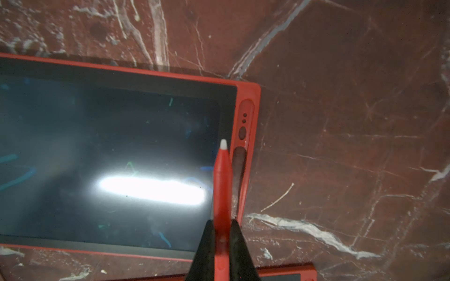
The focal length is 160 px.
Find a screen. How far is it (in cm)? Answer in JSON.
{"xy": [109, 136], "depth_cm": 10.9}
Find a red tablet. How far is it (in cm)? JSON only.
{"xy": [245, 92], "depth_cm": 10.0}
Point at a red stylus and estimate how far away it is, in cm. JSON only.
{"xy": [222, 185], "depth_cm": 8.3}
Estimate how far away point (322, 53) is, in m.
0.098
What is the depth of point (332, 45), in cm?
9.6
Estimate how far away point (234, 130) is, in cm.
10.7
